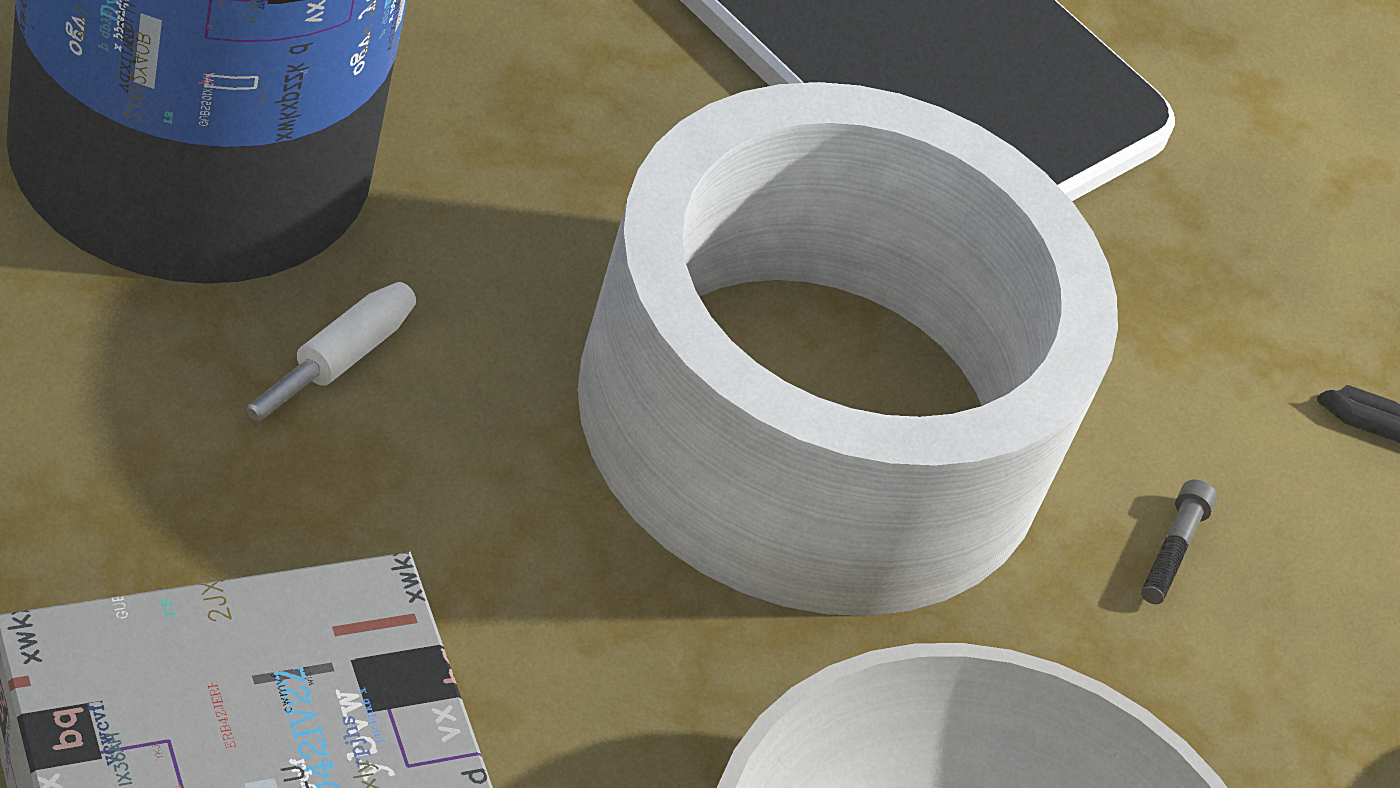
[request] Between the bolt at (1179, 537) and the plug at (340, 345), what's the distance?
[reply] Around 17.4 cm, point to point.
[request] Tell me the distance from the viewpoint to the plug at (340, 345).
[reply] I'd estimate 60.0 cm.
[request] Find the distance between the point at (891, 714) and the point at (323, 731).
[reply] ~10.8 cm
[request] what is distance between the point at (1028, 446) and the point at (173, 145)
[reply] Around 17.3 cm, point to point.
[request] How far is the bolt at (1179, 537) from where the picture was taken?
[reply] About 61.9 cm.
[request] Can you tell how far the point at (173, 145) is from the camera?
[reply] 58.4 cm from the camera.
